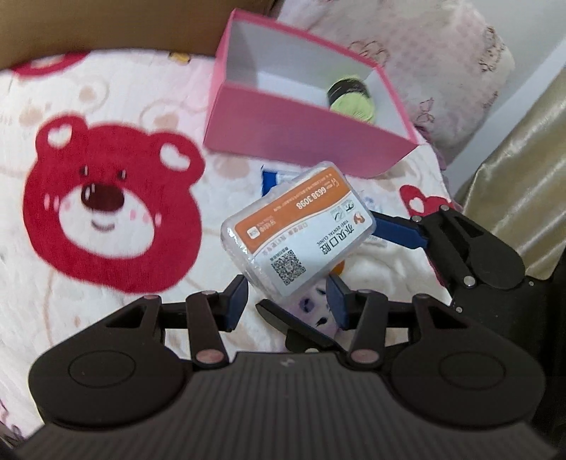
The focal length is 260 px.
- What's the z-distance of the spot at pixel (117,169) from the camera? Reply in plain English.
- The distance from the camera to the spot at pixel (117,169) is 0.260 metres.
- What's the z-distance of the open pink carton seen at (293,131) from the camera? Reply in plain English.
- The distance from the camera to the open pink carton seen at (293,131) is 0.305 metres.
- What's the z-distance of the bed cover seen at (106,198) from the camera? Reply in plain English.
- The distance from the camera to the bed cover seen at (106,198) is 0.243 metres.
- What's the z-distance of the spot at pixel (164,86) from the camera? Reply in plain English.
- The distance from the camera to the spot at pixel (164,86) is 0.332 metres.
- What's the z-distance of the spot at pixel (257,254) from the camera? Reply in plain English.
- The distance from the camera to the spot at pixel (257,254) is 0.137 metres.
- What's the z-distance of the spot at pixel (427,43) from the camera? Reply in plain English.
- The distance from the camera to the spot at pixel (427,43) is 0.405 metres.
